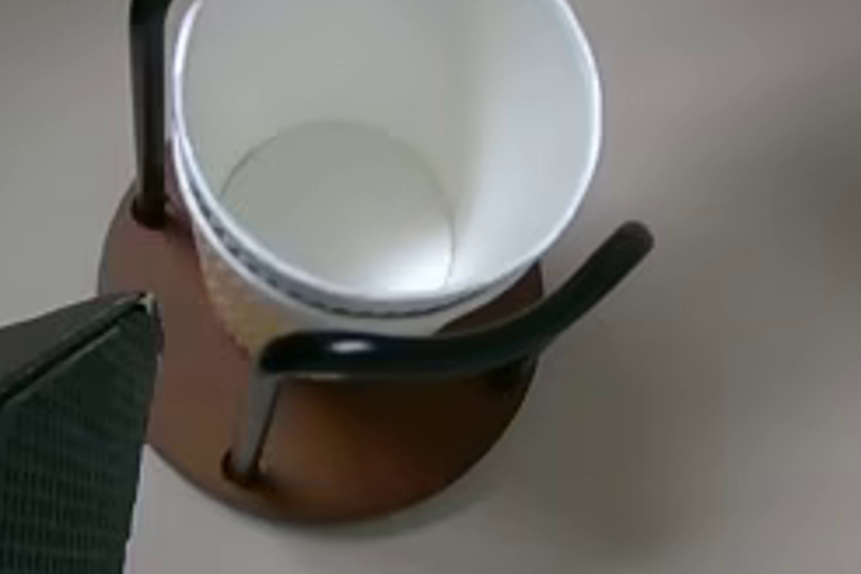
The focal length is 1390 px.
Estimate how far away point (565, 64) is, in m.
0.25
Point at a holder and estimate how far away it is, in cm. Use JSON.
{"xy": [334, 428], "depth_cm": 32.0}
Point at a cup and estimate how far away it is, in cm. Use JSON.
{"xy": [386, 89], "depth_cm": 29.5}
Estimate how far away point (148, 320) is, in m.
0.10
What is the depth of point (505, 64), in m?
0.27
